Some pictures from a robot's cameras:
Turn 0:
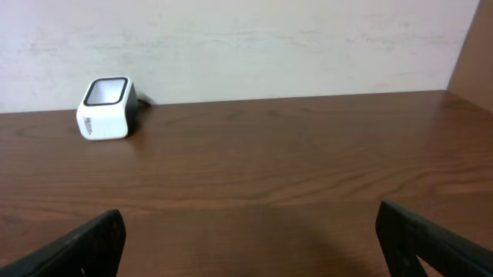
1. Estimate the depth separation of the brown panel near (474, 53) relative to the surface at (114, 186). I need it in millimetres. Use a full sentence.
Depth-wise, the brown panel near (474, 53) exceeds the surface at (114, 186) by 175 millimetres.
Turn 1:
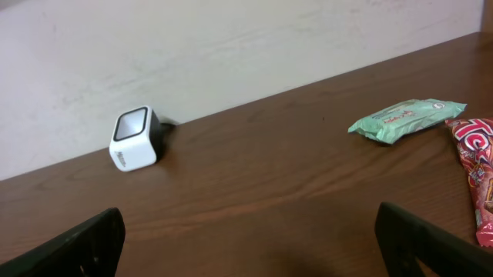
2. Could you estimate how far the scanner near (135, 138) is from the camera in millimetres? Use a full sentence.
The picture puts the scanner near (135, 138) at a depth of 466 millimetres.
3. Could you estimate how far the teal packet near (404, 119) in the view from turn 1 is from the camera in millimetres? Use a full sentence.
Looking through the camera, the teal packet near (404, 119) in the view from turn 1 is about 329 millimetres away.
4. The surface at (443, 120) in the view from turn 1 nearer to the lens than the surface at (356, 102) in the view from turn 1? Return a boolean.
true
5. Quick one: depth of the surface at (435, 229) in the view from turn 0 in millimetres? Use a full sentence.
The distance from the camera to the surface at (435, 229) in the view from turn 0 comes out to 71 millimetres.
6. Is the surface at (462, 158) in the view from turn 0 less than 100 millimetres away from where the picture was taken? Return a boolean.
false
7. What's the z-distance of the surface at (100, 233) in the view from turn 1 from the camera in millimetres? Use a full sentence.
The surface at (100, 233) in the view from turn 1 has a depth from the camera of 79 millimetres.
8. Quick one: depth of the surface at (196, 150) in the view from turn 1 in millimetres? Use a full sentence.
The camera is separated from the surface at (196, 150) in the view from turn 1 by 487 millimetres.
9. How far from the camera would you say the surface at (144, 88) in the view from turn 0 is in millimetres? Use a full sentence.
The distance from the camera to the surface at (144, 88) in the view from turn 0 is 569 millimetres.
